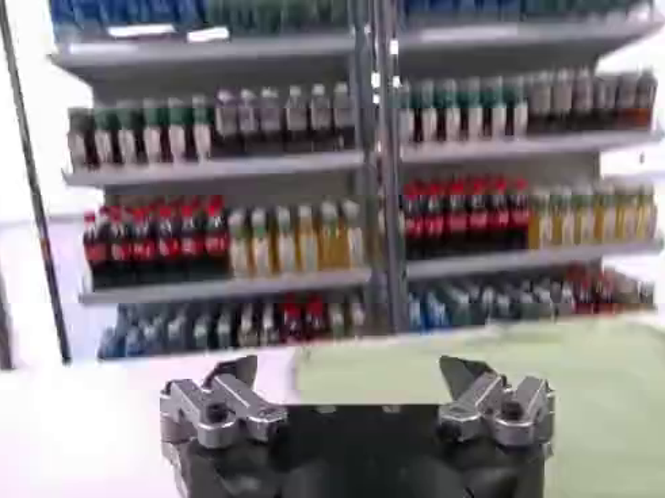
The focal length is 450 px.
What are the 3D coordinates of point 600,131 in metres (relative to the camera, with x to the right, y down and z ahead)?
(0.895, -0.391, 1.506)

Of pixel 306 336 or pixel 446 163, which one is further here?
pixel 446 163

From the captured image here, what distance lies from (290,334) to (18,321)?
4.432ft

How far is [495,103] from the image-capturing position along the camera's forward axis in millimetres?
1424

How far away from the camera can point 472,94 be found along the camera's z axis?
4.658 ft

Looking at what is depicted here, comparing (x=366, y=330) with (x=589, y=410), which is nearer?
(x=589, y=410)

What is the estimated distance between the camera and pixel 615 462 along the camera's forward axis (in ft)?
1.295

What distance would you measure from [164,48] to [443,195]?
3.117 ft

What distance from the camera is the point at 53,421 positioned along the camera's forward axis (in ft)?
1.673

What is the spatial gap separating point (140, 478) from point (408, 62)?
148.3 centimetres

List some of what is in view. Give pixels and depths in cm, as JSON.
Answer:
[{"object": "shirt", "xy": [642, 406], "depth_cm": 47.9}]

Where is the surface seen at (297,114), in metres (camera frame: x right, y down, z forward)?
(-0.108, -0.410, 1.366)

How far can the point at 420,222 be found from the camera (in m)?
1.418

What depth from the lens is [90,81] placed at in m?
1.492

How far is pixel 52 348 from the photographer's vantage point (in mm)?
1939

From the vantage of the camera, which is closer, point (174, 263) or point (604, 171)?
point (174, 263)

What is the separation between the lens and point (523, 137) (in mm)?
1449

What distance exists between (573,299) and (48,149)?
2026mm
